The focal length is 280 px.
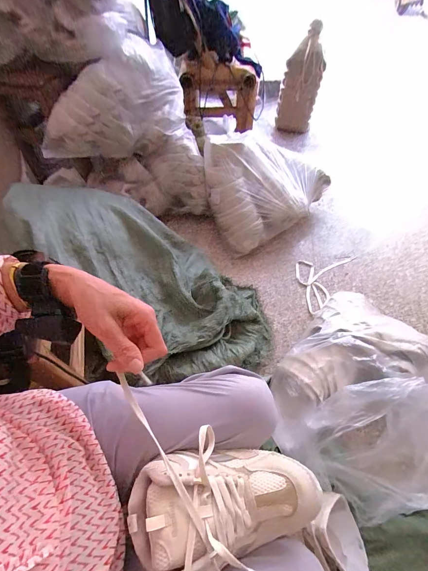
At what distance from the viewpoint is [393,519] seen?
53.6cm

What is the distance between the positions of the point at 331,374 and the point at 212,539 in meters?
0.524

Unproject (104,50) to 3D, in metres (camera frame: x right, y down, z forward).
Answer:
(-0.292, -0.607, 0.864)

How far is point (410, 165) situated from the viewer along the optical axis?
4.800 ft

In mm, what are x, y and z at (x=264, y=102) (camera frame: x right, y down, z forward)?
(288, -1003, 1797)

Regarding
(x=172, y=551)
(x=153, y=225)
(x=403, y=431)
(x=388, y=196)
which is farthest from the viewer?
(x=388, y=196)

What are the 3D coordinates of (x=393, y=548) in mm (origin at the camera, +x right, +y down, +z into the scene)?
(409, 601, 535)

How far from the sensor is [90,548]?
0.240 meters

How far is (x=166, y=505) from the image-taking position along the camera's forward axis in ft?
0.829

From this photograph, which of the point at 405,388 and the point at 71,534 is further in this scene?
the point at 405,388

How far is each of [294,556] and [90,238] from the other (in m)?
0.804

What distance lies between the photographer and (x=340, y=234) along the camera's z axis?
119.1 cm

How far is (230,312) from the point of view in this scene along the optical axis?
0.840 meters

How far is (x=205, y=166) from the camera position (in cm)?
108.9

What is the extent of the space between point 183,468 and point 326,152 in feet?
5.398

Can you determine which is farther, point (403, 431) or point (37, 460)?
point (403, 431)

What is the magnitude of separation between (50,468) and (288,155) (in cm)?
133.8

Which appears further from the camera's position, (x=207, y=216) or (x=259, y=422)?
(x=207, y=216)

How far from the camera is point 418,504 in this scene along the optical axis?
1.686 feet

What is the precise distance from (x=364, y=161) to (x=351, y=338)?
1.189 meters

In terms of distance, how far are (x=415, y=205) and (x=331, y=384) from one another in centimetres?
105.5

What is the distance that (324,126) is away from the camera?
1626mm

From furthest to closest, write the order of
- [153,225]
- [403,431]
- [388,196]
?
[388,196] → [153,225] → [403,431]
